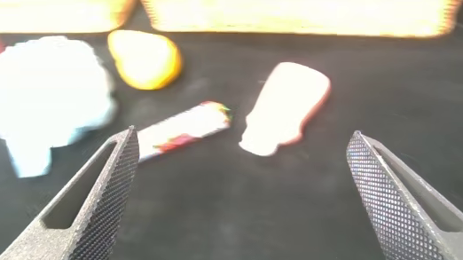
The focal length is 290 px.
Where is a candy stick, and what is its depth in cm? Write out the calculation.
Pixel: (184, 131)
Edge pixels: (176, 115), (187, 142)
Size in the image = sqrt((187 - 176)**2 + (142 - 115)**2) = 29 px
Physical size ~ 3.7 cm
Depth = focal length * physical size / size in the image = 290 * 3.7 / 29 = 37.0 cm
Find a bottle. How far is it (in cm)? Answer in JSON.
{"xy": [288, 106], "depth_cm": 31.1}
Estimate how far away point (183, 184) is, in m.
0.32
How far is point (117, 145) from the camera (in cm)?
10.4
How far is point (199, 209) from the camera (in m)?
0.30
